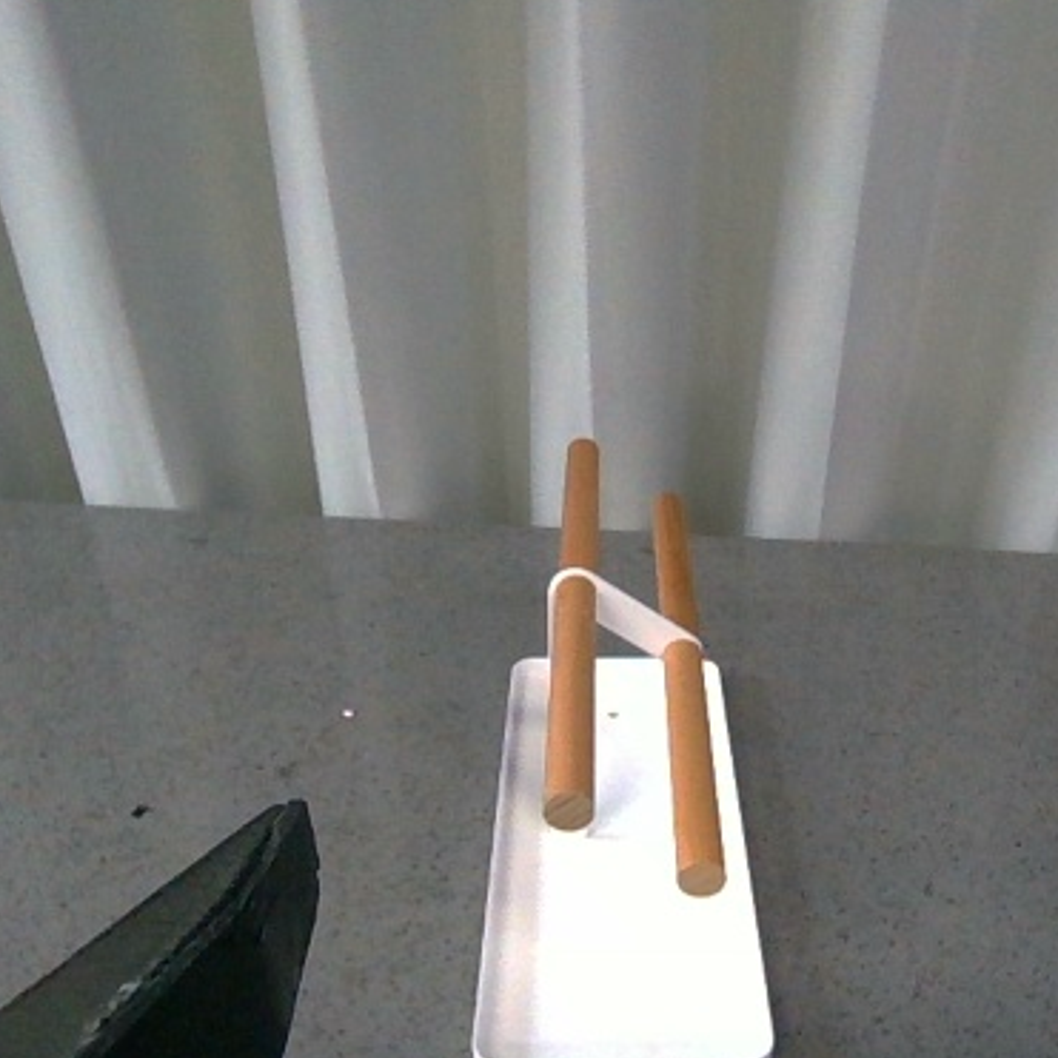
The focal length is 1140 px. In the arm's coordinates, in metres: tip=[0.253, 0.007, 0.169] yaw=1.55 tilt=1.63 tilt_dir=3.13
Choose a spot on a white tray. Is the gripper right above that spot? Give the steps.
White tray: pixel (623, 1008)
Where the gripper would land: below the image
Gap right in the image ≈ -0.018 m
Gap up in the image ≈ 0.223 m
Image right, in the arm's axes = (cos(yaw), sin(yaw)) = (cos(1.55), sin(1.55)) = (0.021, 1.000)
Image up, in the arm's axes = (-sin(yaw), cos(yaw)) = (-1.000, 0.021)
Move = gap right * image right + gap up * image up = -0.018 * (0.021, 1.000) + 0.223 * (-1.000, 0.021) = (-0.223, -0.013) m
Goal = tip + move = (0.253, 0.007) + (-0.223, -0.013) = (0.030, -0.006) m
Length of the move = sqrt((-0.223)^2 + (-0.013)^2) = 0.223 m
Lined up (within 0.02 m)? 0.223 >= 0.02, so no
